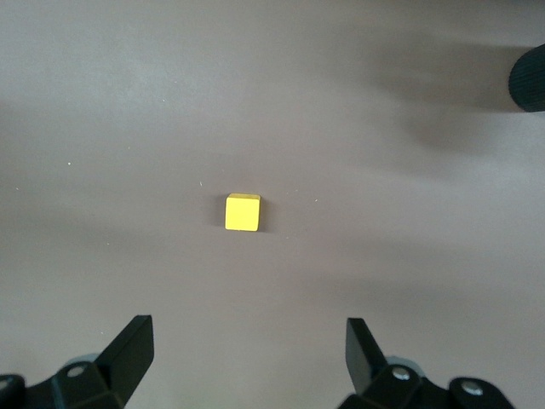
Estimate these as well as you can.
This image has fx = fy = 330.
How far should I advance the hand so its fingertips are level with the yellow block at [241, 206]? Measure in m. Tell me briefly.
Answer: To be level with the yellow block at [241, 206], the gripper must still advance 0.341 meters.
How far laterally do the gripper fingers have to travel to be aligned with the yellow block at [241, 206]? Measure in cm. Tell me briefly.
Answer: Taken left-right from the claw, the yellow block at [241, 206] is located 3.6 centimeters left.
